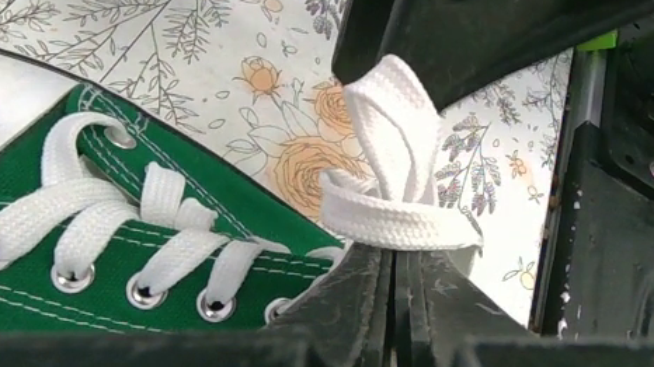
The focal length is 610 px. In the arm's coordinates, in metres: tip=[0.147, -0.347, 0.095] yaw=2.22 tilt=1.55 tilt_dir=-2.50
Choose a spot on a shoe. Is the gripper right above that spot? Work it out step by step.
Shoe: pixel (25, 212)
Spot straight below the gripper: (295, 347)
Error right in the image ~ -0.085 m
Error up in the image ~ 0.000 m
Image right, in the arm's axes = (cos(yaw), sin(yaw)) = (cos(2.22), sin(2.22)) = (-0.605, 0.797)
Image up, in the arm's axes = (-sin(yaw), cos(yaw)) = (-0.797, -0.605)
Move = error right * image right + error up * image up = -0.085 * (-0.605, 0.797) + 0.000 * (-0.797, -0.605) = (0.051, -0.068) m
Goal = tip + move = (0.147, -0.347) + (0.051, -0.068) = (0.198, -0.415) m
Length of the move = sqrt(0.051**2 + (-0.068)**2) = 0.085 m
Lined up (within 0.02 m)? 0.085 >= 0.02, so no
